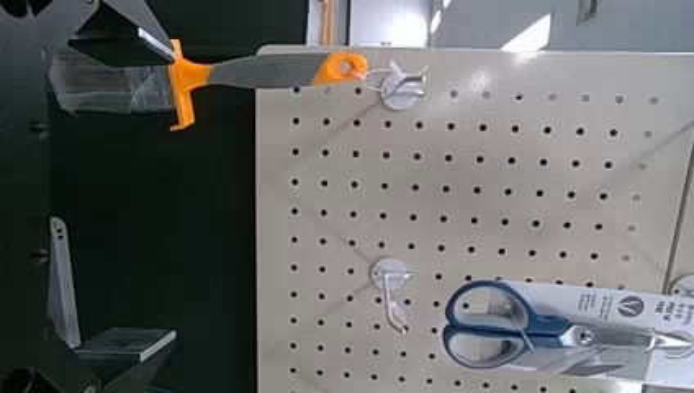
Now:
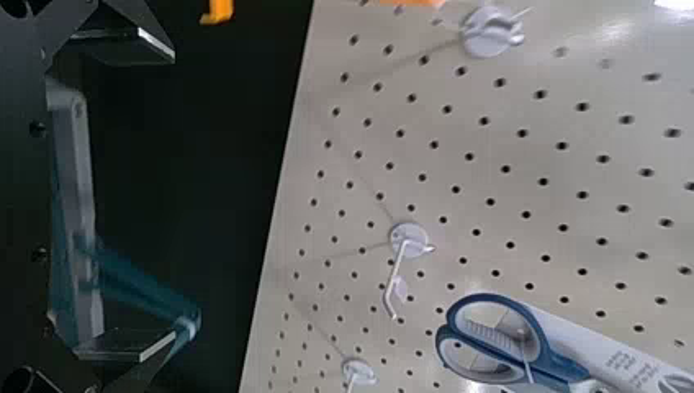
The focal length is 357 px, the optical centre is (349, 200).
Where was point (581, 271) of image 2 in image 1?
[531, 252]
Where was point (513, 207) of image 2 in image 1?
[463, 218]
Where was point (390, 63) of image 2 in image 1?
[330, 131]
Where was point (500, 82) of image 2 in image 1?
[419, 125]
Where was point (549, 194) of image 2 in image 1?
[485, 198]
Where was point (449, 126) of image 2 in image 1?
[392, 168]
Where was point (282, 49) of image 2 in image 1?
[234, 143]
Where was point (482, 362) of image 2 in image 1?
[487, 349]
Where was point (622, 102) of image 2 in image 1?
[507, 117]
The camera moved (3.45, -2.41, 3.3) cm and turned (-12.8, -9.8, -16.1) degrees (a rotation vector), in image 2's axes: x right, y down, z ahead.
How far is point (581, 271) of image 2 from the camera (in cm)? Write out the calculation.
Same point in image 1: (531, 252)
Lens distortion: small
Corrected for the turn = (531, 252) rotated by (12.8, 9.8, 16.1) degrees = (597, 235)
Shift in y = 235 - 271 = -36 px
Pixels from centre = 235 - 200 = 35 px
Depth = (focal length * move down - pixels from centre * move ahead) / shift = (357 * (-2.41) - 35 * 3.3) / (-36) = (-860.37 - 115.5) / (-36) = -975.87 / (-36) = 27.1 cm
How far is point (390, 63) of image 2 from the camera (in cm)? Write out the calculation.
Same point in image 1: (330, 131)
Lens distortion: small
Corrected for the turn = (330, 131) rotated by (12.8, 9.8, 16.1) degrees = (425, 49)
Shift in x = 425 - 390 = 35 px
Pixels from centre = 425 - 349 = 76 px
Depth = (focal length * move right - pixels from centre * move ahead) / shift = (357 * 3.45 - 76 * 3.3) / 35 = (1231.65 - 250.8) / 35 = 980.85 / 35 = 28.0 cm
